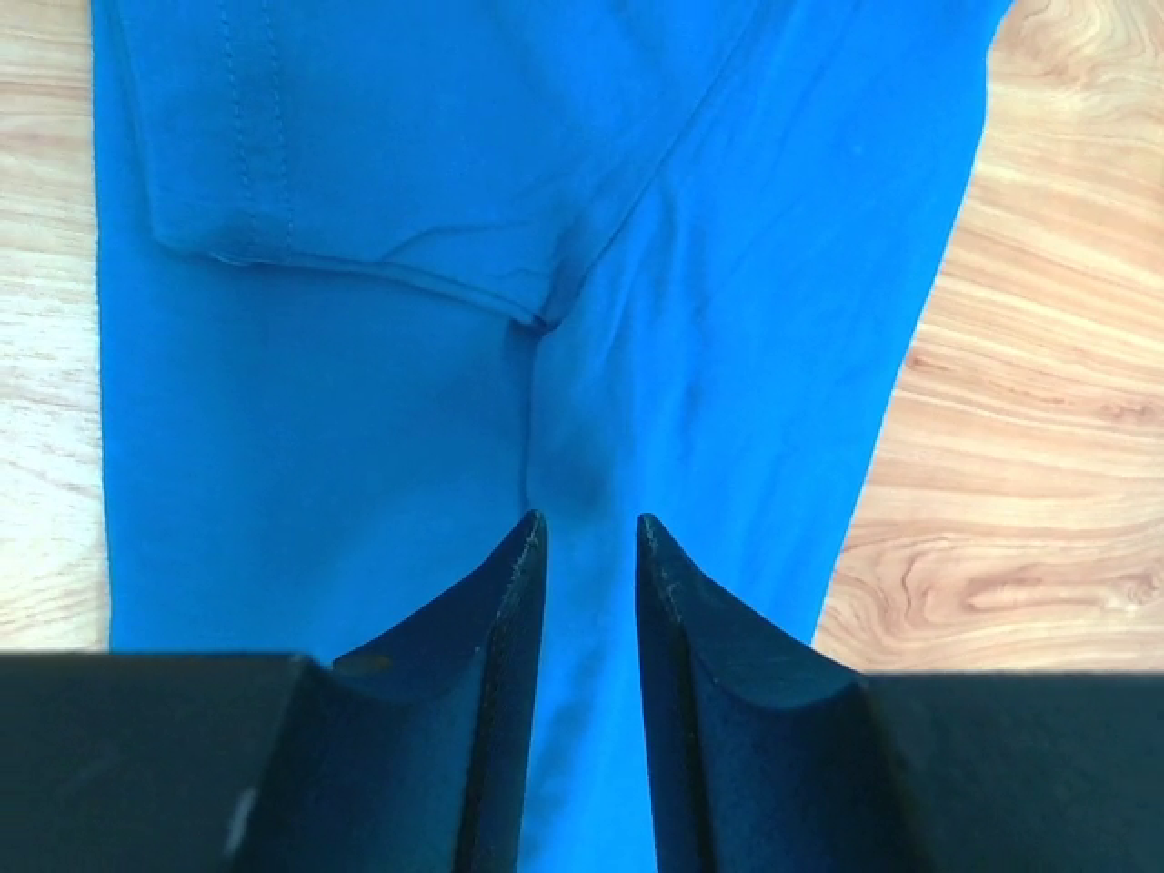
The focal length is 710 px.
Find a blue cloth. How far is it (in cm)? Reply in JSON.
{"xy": [455, 264], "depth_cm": 14.0}
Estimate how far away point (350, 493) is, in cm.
14.9
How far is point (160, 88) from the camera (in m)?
0.111
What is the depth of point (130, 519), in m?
0.132
